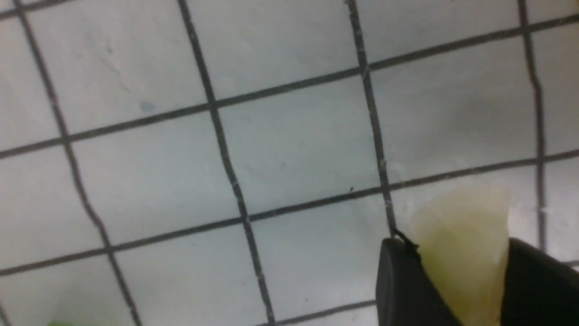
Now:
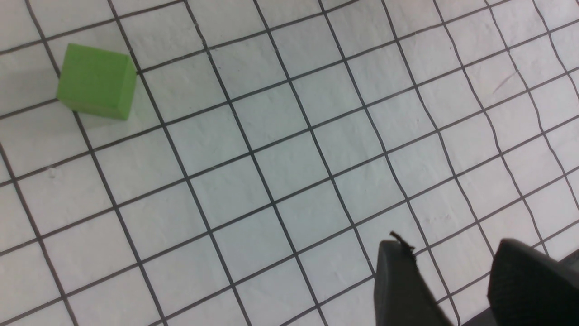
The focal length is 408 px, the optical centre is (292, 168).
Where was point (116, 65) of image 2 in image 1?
out of view
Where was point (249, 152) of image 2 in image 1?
out of view
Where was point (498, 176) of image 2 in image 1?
out of view
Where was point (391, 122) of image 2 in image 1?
out of view
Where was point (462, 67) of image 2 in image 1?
out of view
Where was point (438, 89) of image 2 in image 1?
out of view
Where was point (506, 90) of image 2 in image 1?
out of view
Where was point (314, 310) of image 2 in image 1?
out of view
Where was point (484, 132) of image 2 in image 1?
out of view
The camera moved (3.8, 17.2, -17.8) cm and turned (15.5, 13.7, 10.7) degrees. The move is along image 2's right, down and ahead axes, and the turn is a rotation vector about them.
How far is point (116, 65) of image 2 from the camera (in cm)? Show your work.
In image 1: out of view, so can't triangulate
Estimated depth ≈ 24.6 cm
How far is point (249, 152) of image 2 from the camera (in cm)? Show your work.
In image 1: out of view, so can't triangulate
Estimated depth ≈ 29.5 cm
